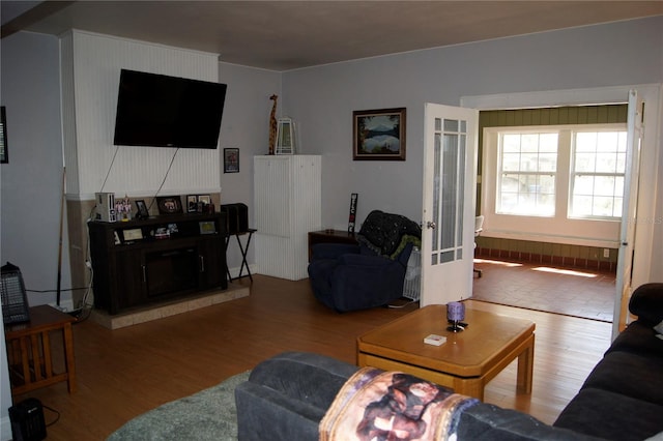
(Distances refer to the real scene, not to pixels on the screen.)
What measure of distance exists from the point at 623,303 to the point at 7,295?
4557 mm

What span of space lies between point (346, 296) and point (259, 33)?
265 cm

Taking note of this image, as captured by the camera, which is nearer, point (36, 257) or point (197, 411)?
point (197, 411)

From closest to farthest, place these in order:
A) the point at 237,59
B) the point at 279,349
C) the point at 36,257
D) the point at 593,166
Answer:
the point at 279,349 → the point at 36,257 → the point at 237,59 → the point at 593,166

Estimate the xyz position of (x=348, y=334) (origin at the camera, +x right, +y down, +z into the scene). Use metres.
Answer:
(0.15, 1.00, 4.53)

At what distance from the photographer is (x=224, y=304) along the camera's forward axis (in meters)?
5.50

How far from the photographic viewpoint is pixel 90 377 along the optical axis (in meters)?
3.67

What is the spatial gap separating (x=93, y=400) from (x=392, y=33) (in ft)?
13.1

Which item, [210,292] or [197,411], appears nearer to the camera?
[197,411]

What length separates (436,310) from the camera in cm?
377

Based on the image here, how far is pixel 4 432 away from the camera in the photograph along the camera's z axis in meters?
2.84

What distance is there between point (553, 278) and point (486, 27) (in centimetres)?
354

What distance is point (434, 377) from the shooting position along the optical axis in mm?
2789

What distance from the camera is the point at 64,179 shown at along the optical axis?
508cm

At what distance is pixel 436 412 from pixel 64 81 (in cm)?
496

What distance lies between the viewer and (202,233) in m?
5.50

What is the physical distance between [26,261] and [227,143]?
259 centimetres

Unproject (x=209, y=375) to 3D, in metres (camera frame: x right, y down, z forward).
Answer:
(-0.87, 1.10, 3.68)

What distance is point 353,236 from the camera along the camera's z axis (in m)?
6.16

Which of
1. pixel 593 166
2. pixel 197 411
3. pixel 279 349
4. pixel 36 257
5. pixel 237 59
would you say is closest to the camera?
pixel 197 411

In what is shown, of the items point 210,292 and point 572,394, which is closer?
point 572,394

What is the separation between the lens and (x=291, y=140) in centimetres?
671

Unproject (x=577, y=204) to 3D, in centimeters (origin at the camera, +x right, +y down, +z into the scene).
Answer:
(366, -24, 771)
